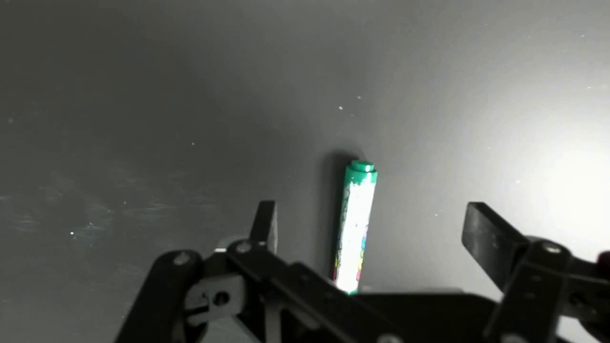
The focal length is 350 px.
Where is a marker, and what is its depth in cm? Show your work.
Location: (355, 226)
Opposite edges: (338, 223), (368, 228)
Size in pixels = √((368 − 338)² + (228 − 223)²) = 30 px
Actual size ≈ 1.9 cm
Distance = focal length × actual size / size in pixels = 350 × 1.9 / 30 = 22.2 cm
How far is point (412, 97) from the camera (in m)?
0.222
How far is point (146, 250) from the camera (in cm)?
24.0
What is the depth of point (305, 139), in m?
0.226
